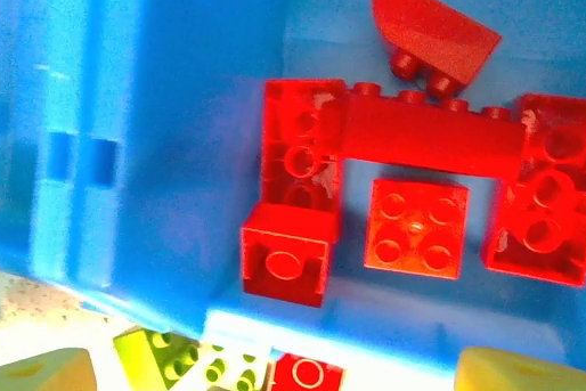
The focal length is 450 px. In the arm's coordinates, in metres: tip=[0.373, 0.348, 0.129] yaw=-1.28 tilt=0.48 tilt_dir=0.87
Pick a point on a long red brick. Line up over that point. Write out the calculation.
Long red brick: at (431, 136)
Spot straight below the gripper: (329, 286)
Gap right in the picture ≈ 0.035 m
Gap up in the picture ≈ 0.053 m
Picture right, in the arm's axes = (cos(yaw), sin(yaw)) = (cos(-1.28), sin(-1.28)) = (0.287, -0.958)
Picture up, in the arm's axes = (-sin(yaw), cos(yaw)) = (0.958, 0.287)
Move = gap right · picture right + gap up · picture up = 0.035 · (0.287, -0.958) + 0.053 · (0.958, 0.287) = (0.061, -0.018) m
Target = tip + move = (0.373, 0.348) + (0.061, -0.018) = (0.434, 0.330) m
Length of the move = √(0.061² + (-0.018)²) = 0.064 m
Lined up to begin with (within 0.02 m)? 0.064 ≥ 0.02, so no
